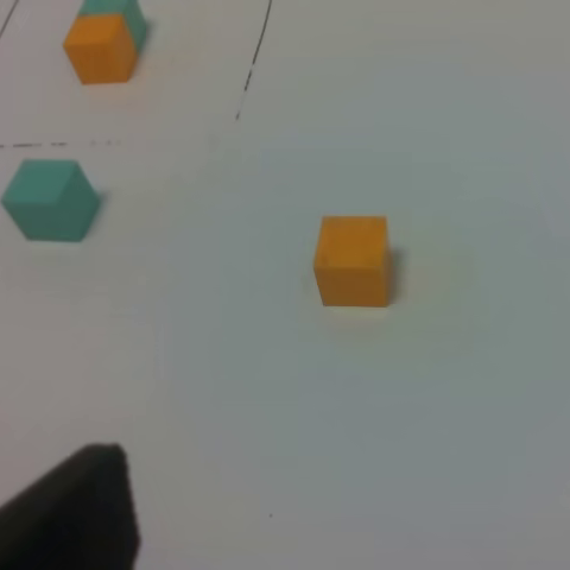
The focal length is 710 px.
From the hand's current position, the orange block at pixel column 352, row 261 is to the left.
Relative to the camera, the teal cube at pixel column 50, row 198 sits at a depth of 47 cm.
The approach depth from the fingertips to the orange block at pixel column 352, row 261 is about 29 cm.
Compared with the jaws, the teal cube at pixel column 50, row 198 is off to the left.
